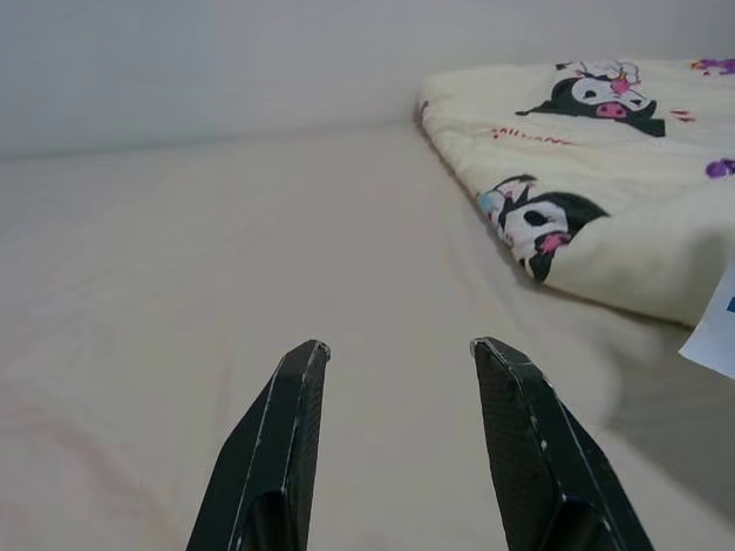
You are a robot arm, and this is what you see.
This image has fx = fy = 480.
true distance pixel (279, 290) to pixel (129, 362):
154 mm
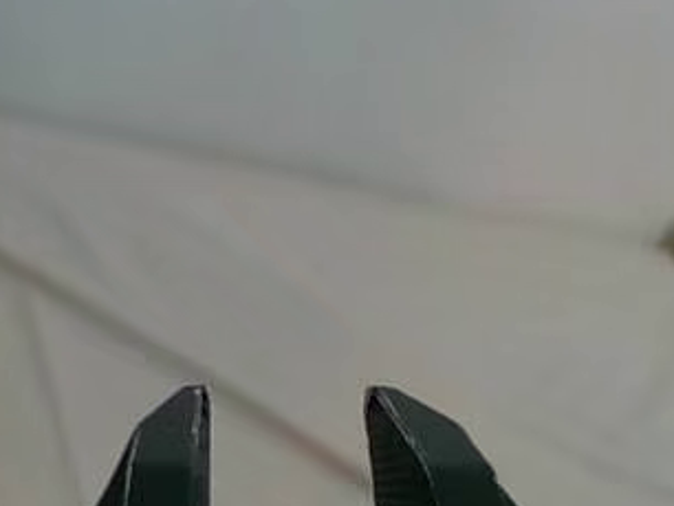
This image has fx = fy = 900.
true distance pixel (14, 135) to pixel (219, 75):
230 mm
